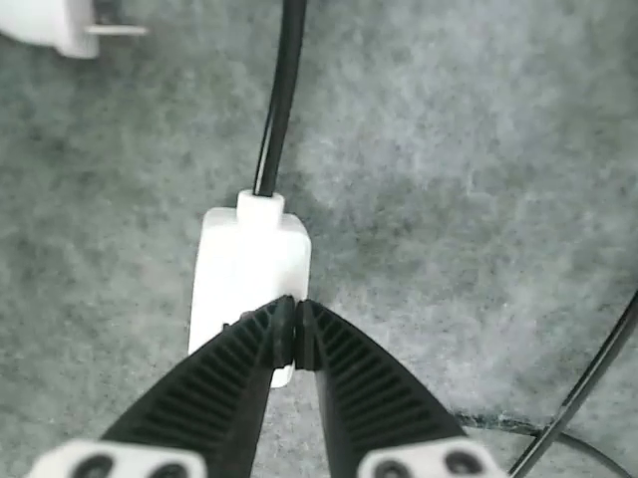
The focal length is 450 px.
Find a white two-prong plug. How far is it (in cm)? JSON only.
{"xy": [253, 254], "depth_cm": 11.5}
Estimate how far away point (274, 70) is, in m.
0.112
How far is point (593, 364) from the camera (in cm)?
15.0
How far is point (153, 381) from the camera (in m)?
0.154
